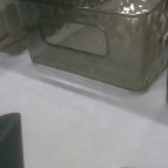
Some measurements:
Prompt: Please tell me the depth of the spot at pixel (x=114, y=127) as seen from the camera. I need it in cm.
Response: Its depth is about 25 centimetres.

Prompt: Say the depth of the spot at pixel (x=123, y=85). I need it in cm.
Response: The depth is 29 centimetres.

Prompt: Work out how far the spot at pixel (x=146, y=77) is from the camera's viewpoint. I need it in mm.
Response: Around 276 millimetres.

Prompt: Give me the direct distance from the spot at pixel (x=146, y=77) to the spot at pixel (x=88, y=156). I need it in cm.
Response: Just about 10 centimetres.

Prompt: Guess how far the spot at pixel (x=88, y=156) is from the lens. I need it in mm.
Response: It's 223 millimetres away.

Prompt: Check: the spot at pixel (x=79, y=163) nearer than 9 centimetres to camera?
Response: No.

